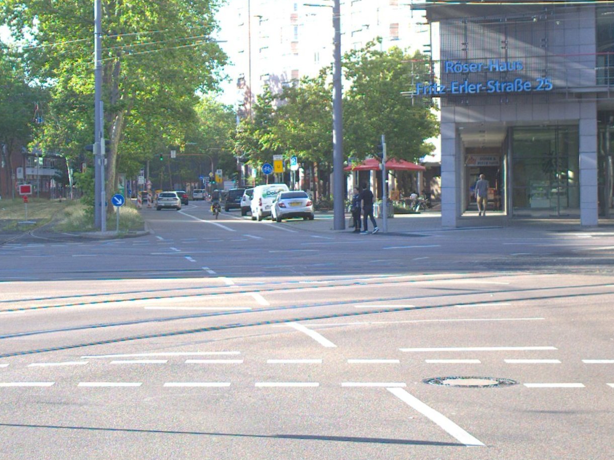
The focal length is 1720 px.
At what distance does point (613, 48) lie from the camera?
62335mm

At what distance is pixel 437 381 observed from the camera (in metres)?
14.1

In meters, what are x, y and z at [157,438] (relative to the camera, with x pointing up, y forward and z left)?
(-1.31, 10.86, 0.94)

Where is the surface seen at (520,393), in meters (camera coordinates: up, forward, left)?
(-1.25, 13.28, -1.64)

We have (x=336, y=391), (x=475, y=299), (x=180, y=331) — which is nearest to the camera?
(x=336, y=391)

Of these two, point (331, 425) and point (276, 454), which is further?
point (331, 425)

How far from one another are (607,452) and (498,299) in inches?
532

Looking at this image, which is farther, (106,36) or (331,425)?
(106,36)

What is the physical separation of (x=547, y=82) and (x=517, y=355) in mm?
47620

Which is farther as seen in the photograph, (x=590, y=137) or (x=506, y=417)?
(x=590, y=137)

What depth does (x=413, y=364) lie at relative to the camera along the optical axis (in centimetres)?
1547

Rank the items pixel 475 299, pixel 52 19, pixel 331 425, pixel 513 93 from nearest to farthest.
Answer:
pixel 331 425 → pixel 475 299 → pixel 513 93 → pixel 52 19

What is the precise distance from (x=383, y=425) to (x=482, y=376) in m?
3.23

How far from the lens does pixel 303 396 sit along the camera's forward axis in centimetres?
1294

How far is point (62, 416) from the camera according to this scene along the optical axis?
38.7 feet

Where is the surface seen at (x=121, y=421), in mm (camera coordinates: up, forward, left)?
(-1281, 11586, 1249)

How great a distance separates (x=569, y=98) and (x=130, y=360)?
4865 cm

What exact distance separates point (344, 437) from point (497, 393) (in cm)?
273

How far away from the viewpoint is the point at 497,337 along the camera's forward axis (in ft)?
58.3

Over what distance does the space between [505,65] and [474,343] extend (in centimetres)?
4556

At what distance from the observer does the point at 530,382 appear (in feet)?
46.0

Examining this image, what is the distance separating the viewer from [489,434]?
11.1 meters

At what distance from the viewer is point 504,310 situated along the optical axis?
70.8 ft
